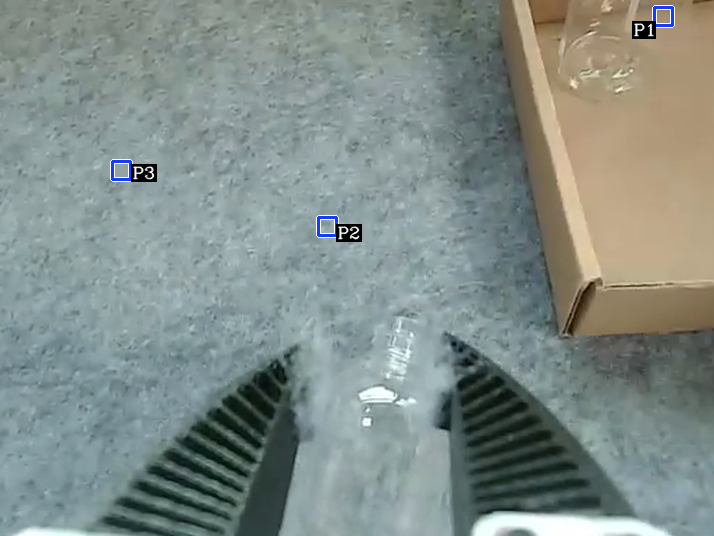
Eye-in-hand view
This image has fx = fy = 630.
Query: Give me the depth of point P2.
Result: around 24.6 cm
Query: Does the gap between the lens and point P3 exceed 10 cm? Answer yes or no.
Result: yes
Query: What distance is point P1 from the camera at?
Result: around 25.1 cm
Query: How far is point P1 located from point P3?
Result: around 23.0 cm
